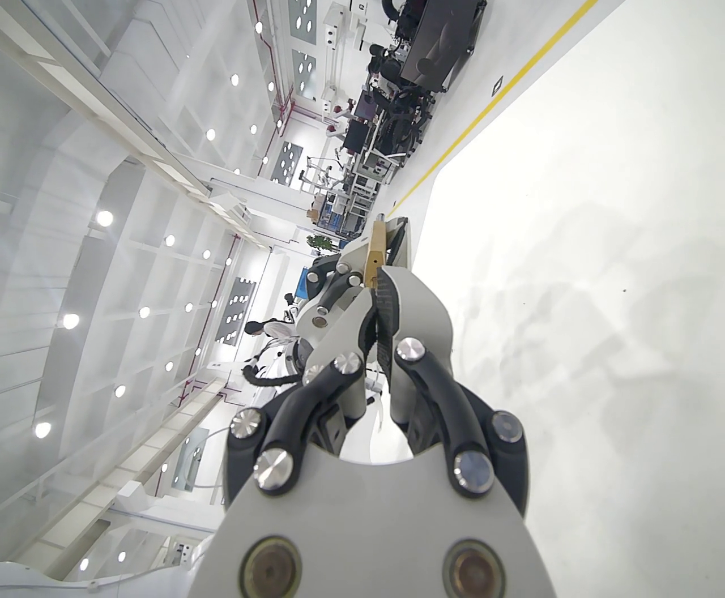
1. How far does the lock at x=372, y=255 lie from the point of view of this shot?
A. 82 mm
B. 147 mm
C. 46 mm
B. 147 mm
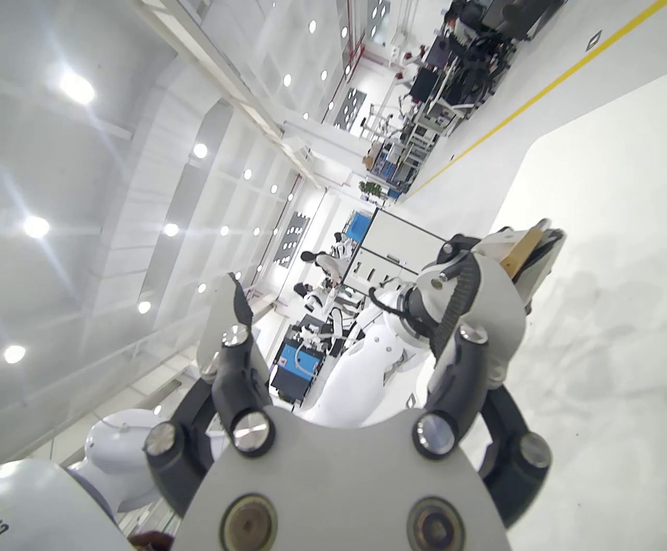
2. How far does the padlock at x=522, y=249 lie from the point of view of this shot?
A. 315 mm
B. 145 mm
B. 145 mm
